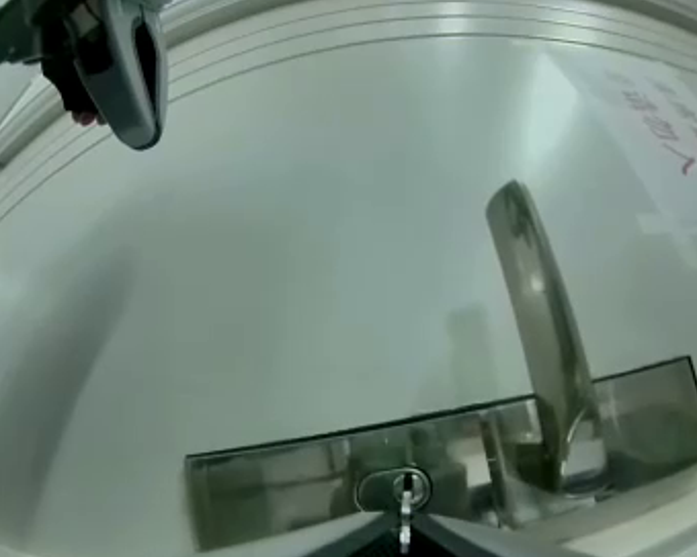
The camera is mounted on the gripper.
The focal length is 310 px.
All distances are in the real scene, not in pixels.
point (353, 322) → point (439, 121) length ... 19.5 cm.
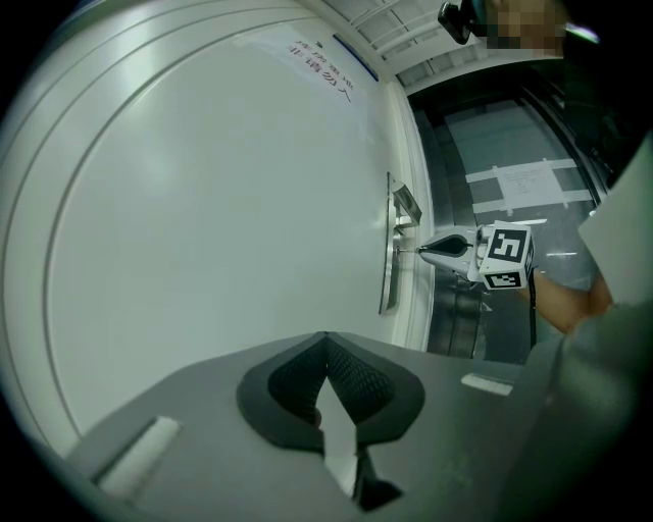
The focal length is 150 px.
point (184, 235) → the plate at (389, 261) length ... 31.9 cm.
